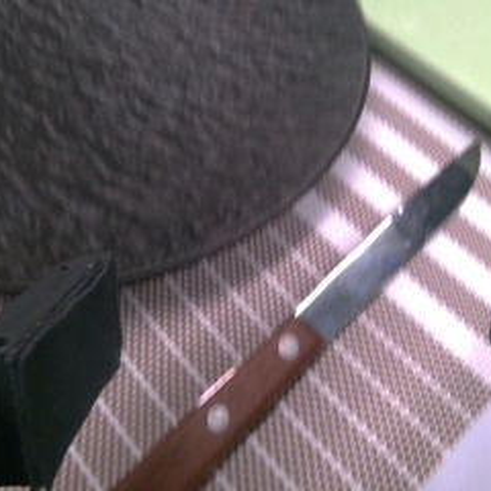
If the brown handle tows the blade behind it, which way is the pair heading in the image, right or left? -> left
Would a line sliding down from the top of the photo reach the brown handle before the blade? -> no
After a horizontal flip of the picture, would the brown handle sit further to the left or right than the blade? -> right
